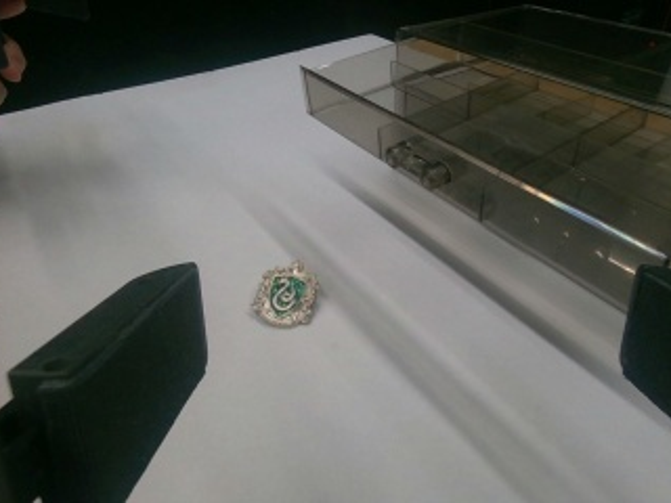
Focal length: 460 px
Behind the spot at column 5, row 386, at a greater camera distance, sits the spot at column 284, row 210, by 10.4 cm.
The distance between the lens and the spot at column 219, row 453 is 19.2 cm.
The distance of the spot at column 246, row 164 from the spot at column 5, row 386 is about 22.6 cm.
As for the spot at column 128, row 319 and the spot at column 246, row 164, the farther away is the spot at column 246, row 164.
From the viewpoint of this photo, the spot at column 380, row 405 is 20.5 cm away.
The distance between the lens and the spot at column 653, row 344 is 7.5 cm.
